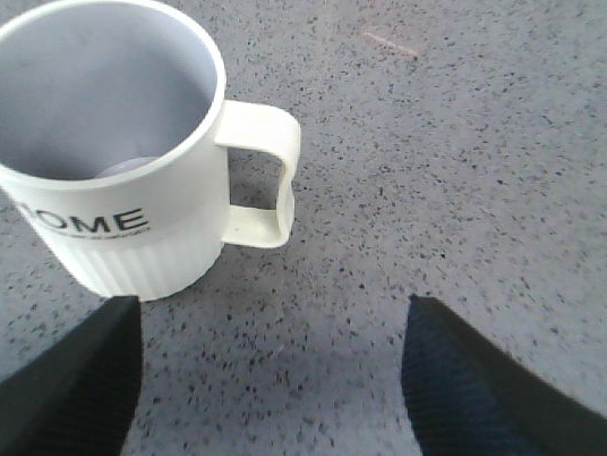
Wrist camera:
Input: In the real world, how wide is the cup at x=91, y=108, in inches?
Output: 4.4 inches
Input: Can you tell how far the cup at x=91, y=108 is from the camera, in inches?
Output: 9.3 inches
